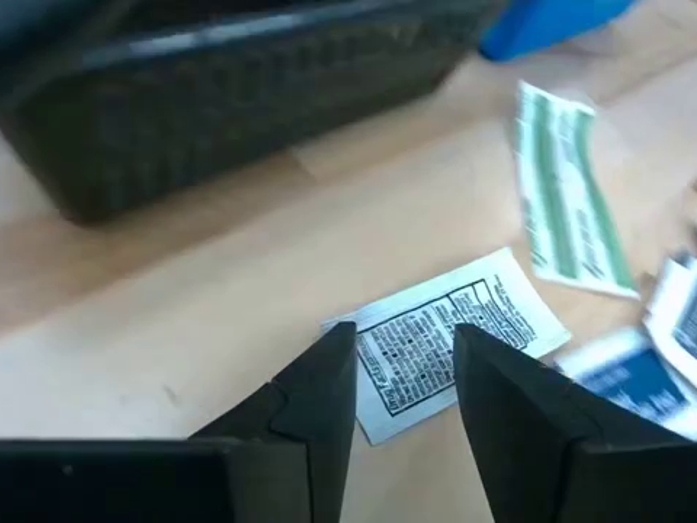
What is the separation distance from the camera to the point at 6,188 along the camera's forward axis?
0.375 feet

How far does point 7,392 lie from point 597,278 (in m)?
0.155

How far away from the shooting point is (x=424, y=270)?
0.432 feet

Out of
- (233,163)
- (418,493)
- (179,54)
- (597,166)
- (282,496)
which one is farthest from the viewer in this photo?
(597,166)

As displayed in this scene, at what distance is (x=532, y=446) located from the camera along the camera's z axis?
6.7cm

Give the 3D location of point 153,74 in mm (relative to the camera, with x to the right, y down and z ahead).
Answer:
(-31, -30, 76)

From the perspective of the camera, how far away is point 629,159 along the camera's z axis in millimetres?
187

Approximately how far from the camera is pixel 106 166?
92mm

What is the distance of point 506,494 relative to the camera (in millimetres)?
77

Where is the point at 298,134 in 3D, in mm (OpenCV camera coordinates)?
(-14, -35, 130)

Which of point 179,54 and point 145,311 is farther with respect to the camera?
point 145,311

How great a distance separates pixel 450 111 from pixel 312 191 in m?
0.071

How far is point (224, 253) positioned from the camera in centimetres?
11.9

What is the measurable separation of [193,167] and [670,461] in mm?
105

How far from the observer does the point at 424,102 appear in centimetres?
17.3

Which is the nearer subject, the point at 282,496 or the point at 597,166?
the point at 282,496

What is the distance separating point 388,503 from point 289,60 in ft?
0.305

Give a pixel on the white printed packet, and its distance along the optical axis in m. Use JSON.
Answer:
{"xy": [391, 362], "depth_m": 0.114}
